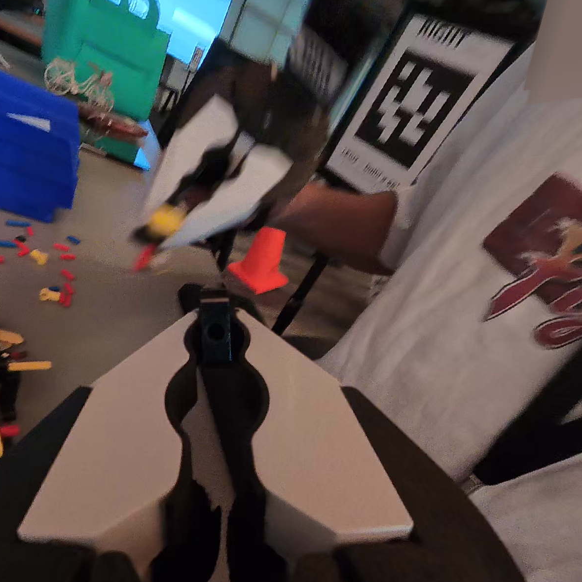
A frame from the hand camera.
**Question:** I want the depth gap: how far behind the spot at (195, 131) is the spot at (5, 213)?
**Answer:** By about 16.4cm.

**Question:** At what distance from the camera does the spot at (568, 418) appear?
**Answer:** About 21.9cm from the camera.

**Question:** Range to the spot at (335, 132)?
**Answer:** Its depth is about 87.8cm.

